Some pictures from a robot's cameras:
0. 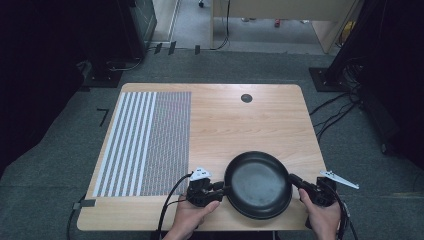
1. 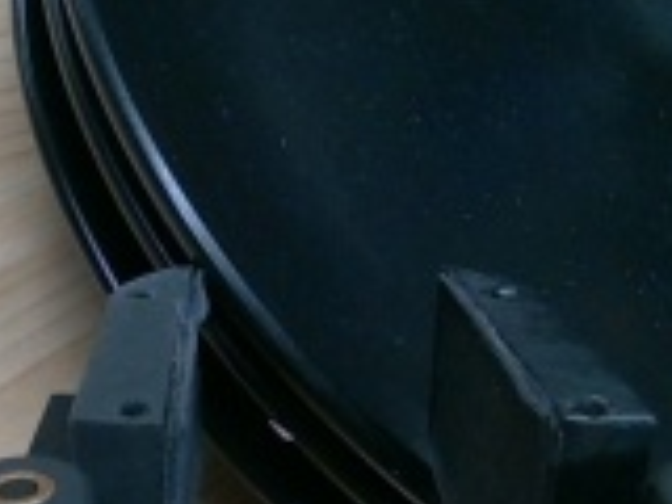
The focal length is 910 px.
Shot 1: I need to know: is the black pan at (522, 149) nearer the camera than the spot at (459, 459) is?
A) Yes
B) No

B

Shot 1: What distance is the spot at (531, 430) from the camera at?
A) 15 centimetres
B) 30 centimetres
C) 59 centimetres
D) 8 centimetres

D

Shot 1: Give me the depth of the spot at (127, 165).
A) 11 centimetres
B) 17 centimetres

A

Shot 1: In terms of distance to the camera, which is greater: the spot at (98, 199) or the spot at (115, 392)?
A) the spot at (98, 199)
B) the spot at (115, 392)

A

